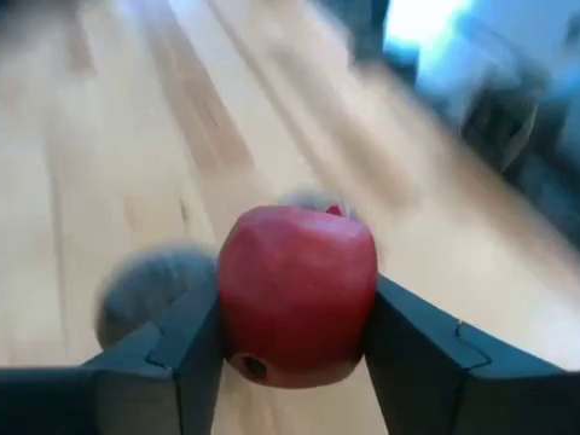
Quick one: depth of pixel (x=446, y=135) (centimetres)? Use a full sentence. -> Looking through the camera, pixel (x=446, y=135) is about 29.6 cm away.
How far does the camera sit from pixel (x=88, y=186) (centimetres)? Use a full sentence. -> The camera is separated from pixel (x=88, y=186) by 24.6 cm.
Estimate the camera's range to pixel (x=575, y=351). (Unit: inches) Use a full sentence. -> Pixel (x=575, y=351) has a depth from the camera of 8.0 in.
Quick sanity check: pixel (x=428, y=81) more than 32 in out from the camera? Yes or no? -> No
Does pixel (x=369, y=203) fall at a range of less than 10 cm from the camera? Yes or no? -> No
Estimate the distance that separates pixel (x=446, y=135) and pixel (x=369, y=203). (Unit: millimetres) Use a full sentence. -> As the crow flies, pixel (x=446, y=135) to pixel (x=369, y=203) is 93 mm.
